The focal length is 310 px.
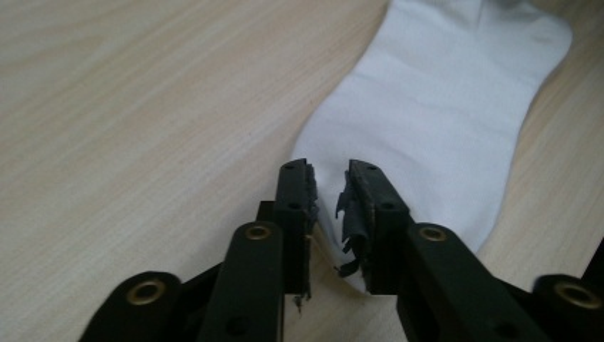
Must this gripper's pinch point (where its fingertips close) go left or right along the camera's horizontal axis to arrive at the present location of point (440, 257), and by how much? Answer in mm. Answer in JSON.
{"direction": "right", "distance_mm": 19}

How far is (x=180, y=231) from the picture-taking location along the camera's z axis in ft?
0.41

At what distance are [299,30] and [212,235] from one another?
123mm

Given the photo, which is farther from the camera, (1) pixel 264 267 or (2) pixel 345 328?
(2) pixel 345 328

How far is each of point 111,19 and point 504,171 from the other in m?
0.21

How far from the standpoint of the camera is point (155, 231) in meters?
0.12

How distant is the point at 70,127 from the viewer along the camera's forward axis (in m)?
0.14

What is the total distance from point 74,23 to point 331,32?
0.14m

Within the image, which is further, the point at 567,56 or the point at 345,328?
the point at 567,56

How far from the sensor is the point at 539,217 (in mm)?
136

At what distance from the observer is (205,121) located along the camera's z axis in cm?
14.7

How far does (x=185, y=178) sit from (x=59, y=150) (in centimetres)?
5.9

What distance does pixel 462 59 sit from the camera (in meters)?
0.16

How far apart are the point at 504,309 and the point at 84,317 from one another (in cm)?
13.0

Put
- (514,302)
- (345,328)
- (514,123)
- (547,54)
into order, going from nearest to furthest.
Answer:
(514,302) < (345,328) < (514,123) < (547,54)

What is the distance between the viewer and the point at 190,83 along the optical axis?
0.511 feet

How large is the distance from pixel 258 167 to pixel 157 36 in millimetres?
98

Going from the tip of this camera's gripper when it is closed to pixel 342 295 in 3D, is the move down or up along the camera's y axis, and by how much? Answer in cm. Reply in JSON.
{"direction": "down", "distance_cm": 4.0}

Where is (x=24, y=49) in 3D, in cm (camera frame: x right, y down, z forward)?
(-14.3, -6.3, 15.8)

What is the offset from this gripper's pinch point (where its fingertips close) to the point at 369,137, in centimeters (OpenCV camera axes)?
(1.8, -2.1, 1.4)

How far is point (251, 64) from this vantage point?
0.16 m

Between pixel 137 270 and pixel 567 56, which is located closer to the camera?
pixel 137 270

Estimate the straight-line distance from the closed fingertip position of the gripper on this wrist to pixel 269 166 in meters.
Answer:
0.04

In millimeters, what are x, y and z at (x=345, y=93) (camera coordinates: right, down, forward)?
(20, -37, 145)

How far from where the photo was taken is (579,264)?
12.8cm

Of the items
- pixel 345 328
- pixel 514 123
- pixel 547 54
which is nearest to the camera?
pixel 345 328

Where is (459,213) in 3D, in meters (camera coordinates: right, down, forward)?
(0.059, 0.016, 0.115)
